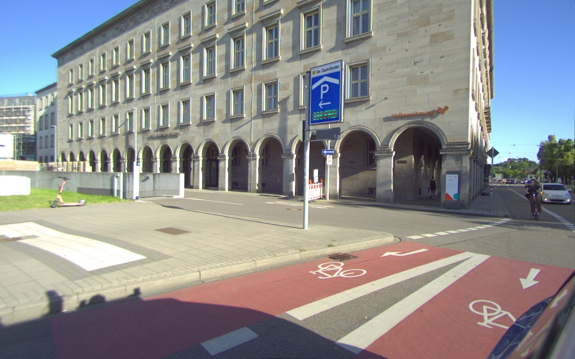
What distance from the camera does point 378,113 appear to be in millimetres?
18186

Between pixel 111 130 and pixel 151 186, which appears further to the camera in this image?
pixel 111 130

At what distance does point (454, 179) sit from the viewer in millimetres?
15520

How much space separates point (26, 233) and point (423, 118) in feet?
57.8

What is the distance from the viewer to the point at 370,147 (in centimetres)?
2722

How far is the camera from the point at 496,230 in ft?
30.8

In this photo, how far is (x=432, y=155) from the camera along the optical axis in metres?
25.3

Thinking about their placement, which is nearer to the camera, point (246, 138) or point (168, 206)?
point (168, 206)

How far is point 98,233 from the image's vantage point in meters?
6.90

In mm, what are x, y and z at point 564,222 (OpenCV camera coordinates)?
(10844, 1742, 11498)

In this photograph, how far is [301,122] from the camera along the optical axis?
8140 millimetres

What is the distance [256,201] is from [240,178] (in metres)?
12.6

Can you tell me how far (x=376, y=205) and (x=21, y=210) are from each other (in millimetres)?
16042

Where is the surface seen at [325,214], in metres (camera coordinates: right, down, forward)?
(1.72, 1.52, 12.10)

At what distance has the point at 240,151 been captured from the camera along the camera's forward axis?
2961 cm

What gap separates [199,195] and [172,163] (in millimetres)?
12043

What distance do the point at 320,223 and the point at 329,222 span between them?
543 mm

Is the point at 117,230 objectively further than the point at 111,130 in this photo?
No

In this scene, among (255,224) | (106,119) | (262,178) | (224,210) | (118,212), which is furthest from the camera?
(106,119)

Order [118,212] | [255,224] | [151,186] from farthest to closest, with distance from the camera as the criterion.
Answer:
[151,186] > [118,212] > [255,224]

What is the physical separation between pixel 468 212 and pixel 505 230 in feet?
16.8

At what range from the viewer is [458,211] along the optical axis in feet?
47.5

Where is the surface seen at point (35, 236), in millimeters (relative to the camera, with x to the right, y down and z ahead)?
(-5829, 1374, 6992)
